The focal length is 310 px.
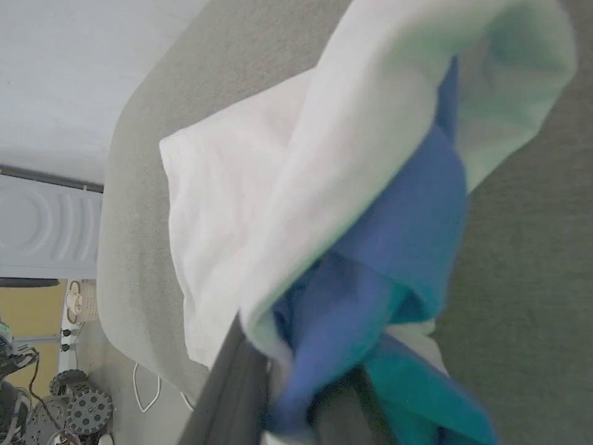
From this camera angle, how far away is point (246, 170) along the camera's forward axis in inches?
7.34

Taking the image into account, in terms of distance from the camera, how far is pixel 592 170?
0.101 m

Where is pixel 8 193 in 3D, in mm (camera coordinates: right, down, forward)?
(-1297, -130, 1308)

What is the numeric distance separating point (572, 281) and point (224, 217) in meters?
0.173

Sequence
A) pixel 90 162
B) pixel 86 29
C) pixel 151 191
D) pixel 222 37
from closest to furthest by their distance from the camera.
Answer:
1. pixel 222 37
2. pixel 151 191
3. pixel 86 29
4. pixel 90 162

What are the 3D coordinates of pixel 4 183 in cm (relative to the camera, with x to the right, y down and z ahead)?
(-131.5, -17.4, 130.0)

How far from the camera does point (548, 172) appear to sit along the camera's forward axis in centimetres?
11.0

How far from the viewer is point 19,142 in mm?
1070

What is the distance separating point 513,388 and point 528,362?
1.1 centimetres

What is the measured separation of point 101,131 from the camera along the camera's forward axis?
101.3 cm

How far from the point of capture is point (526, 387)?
4.24 inches

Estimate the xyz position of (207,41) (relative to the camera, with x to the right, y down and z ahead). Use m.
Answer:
(-0.095, -0.192, 0.317)

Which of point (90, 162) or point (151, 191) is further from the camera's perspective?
point (90, 162)

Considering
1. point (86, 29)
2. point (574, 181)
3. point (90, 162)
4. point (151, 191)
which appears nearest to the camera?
point (574, 181)

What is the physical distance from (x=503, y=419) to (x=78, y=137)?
1.318m

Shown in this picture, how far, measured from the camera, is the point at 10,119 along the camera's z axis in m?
0.909

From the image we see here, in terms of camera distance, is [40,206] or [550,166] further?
[40,206]

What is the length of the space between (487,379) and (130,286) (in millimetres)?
415

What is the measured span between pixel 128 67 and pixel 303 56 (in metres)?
0.678

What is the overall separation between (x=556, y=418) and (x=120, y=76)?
3.028 ft

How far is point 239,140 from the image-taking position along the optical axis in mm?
191

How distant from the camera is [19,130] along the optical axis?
3.242ft

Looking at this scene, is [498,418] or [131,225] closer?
[498,418]
